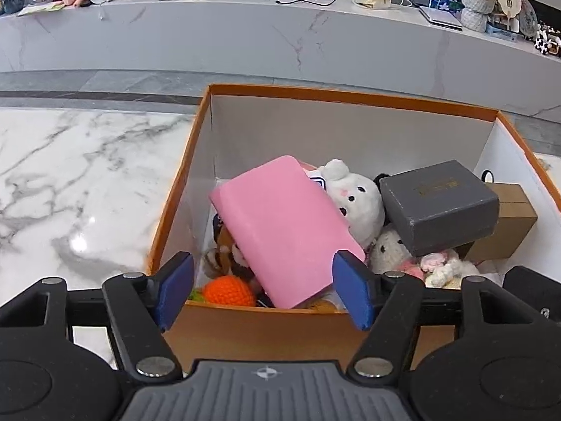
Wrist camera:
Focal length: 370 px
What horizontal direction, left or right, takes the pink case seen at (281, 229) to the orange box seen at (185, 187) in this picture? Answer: left
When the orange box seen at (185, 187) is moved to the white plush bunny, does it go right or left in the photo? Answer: right
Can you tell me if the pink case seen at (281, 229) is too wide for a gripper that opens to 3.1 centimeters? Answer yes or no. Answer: yes
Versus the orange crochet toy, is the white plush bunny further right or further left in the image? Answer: right
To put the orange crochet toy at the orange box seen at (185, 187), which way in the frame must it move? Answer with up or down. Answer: up
